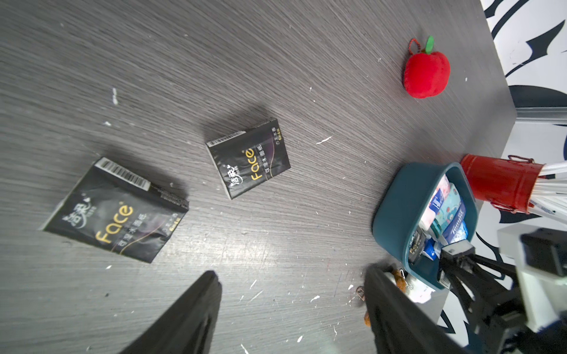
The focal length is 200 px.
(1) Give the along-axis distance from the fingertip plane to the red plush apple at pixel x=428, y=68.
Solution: 22 centimetres.
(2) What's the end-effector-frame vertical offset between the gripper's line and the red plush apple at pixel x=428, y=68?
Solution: Up 8 centimetres.
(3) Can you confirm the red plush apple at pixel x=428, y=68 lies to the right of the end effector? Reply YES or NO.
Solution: YES.
